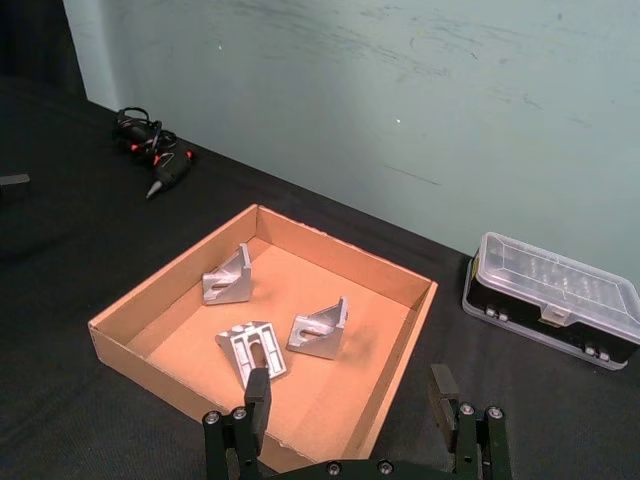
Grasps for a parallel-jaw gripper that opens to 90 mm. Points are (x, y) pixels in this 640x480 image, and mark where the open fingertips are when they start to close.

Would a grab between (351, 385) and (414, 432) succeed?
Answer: Yes

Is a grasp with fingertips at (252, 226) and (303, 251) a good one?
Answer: No

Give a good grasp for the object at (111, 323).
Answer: [[380, 344], [427, 367]]

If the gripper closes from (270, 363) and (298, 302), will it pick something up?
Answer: No

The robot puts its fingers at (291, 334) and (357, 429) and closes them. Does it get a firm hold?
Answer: No

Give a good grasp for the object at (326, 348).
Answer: [[299, 296], [360, 374]]

